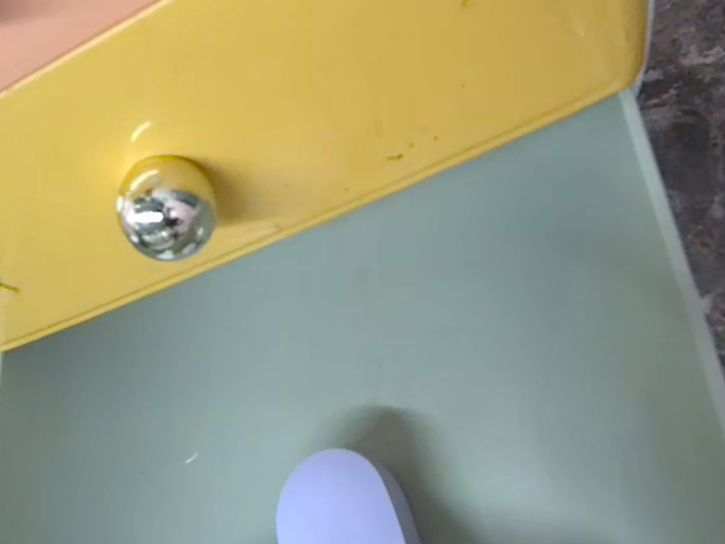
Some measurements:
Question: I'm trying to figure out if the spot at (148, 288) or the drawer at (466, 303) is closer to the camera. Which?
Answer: the spot at (148, 288)

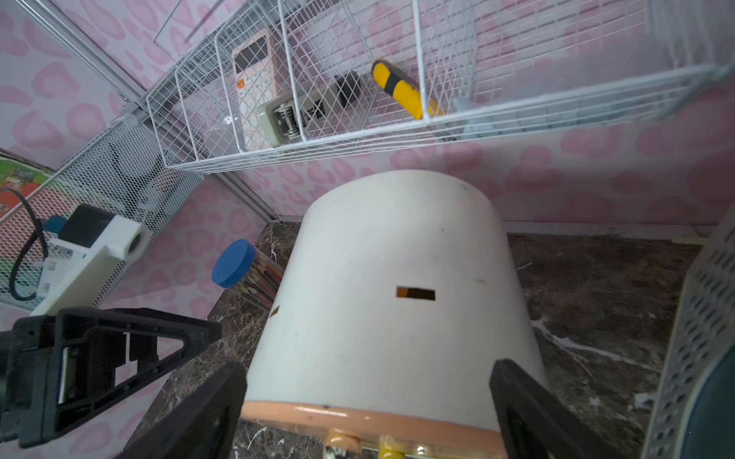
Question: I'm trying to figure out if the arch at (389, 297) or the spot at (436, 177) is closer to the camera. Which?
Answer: the arch at (389, 297)

